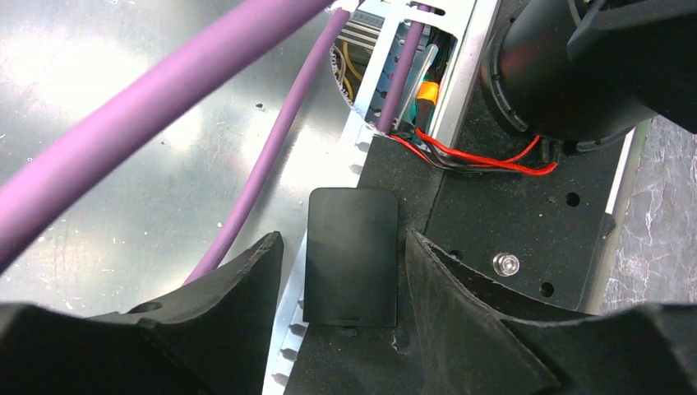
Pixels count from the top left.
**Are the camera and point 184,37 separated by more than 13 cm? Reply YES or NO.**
YES.

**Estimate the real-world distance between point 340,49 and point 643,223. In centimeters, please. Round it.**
Around 16 cm.

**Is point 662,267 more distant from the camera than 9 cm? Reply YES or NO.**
YES.

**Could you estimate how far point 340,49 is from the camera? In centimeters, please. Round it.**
Around 17 cm.

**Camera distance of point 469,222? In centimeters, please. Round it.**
Around 15 cm.

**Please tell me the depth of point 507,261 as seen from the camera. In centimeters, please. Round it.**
Around 15 cm.

